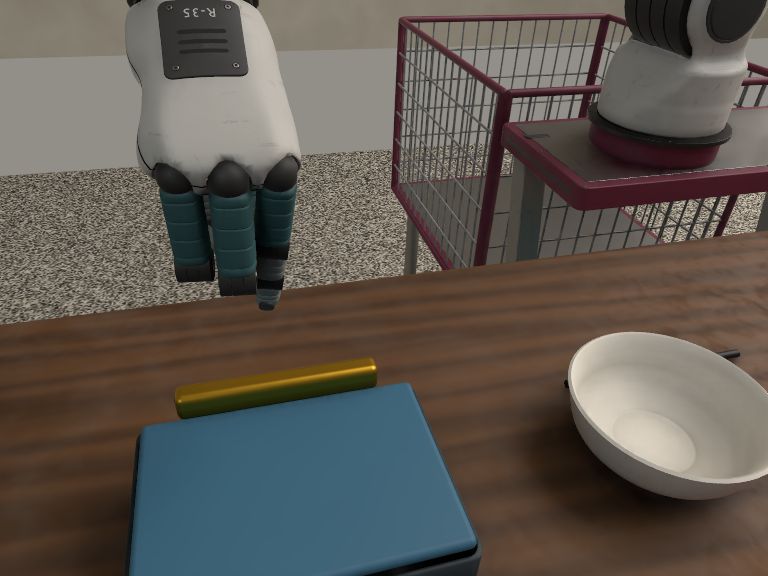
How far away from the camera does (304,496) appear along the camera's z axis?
1.037 feet

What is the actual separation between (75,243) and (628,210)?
2.235 m

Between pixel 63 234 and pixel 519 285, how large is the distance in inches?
82.26

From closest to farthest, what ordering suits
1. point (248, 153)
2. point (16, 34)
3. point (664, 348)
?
point (248, 153) < point (664, 348) < point (16, 34)

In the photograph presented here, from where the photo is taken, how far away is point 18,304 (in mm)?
1826

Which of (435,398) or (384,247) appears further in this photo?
(384,247)

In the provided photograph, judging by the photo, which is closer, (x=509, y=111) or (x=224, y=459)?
(x=224, y=459)

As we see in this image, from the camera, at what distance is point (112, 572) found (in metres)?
0.338

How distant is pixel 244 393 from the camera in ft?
1.193

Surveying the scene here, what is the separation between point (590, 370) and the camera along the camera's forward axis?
447mm

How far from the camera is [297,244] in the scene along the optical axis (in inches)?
85.99

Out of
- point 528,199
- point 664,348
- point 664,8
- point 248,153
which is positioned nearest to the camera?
point 248,153

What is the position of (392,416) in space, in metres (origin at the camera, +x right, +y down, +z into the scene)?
(0.005, 0.081, 0.366)

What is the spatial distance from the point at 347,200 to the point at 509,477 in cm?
217.0

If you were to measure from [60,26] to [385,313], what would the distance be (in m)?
4.605

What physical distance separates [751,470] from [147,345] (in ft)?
1.522

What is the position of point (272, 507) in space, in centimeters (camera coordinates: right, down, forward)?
(-6.0, 11.7, 31.0)

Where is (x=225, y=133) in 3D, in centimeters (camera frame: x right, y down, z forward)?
(-6.3, -6.2, 23.1)

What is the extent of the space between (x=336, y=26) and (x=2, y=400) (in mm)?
4652

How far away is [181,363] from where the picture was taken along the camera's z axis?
0.483 meters

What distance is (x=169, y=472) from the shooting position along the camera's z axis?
326 mm

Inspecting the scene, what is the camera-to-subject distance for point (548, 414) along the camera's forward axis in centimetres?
45.1

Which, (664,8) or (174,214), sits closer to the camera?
(174,214)
